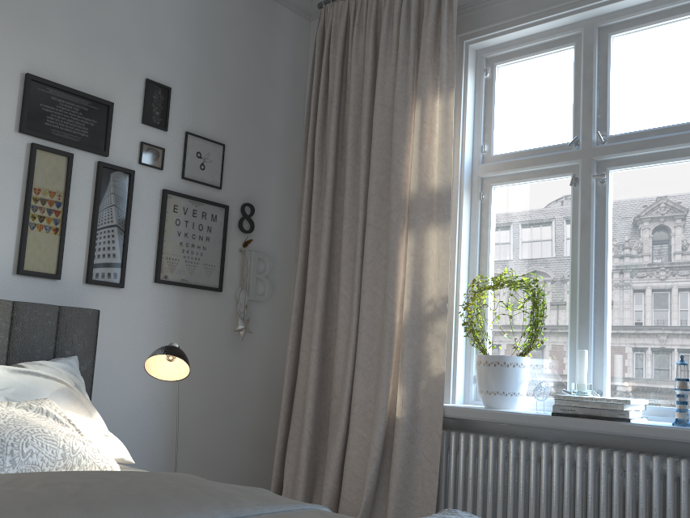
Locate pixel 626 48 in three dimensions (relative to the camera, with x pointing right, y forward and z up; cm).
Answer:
(112, 289, 84)

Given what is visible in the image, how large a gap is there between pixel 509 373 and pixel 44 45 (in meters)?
2.21

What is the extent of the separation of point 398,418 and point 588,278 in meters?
0.93

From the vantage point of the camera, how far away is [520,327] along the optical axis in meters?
3.00

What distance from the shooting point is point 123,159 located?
3.04 metres

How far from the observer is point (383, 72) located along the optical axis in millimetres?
3228

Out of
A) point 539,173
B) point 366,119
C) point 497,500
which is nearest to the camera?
point 497,500

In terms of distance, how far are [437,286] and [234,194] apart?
3.82 feet

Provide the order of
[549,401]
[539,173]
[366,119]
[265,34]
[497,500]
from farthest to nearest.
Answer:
[265,34]
[366,119]
[539,173]
[549,401]
[497,500]

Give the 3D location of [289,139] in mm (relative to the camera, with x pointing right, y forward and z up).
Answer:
(-289, 3801, 628)

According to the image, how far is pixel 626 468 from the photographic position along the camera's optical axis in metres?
2.38

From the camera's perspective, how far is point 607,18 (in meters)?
2.90

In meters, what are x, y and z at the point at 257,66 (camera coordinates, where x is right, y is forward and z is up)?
(-0.44, 3.66, 0.97)

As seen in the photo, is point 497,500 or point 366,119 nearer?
point 497,500

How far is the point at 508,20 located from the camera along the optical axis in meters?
3.10

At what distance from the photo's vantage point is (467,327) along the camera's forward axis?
301 centimetres

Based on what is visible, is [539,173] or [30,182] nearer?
[30,182]

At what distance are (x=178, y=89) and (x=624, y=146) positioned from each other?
1.93 m

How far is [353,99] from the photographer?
11.0 feet

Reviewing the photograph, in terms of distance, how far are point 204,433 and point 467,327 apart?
1.30 m

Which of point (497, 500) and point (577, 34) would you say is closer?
point (497, 500)

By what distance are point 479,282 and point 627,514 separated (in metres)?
1.14

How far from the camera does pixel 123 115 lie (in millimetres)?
3057
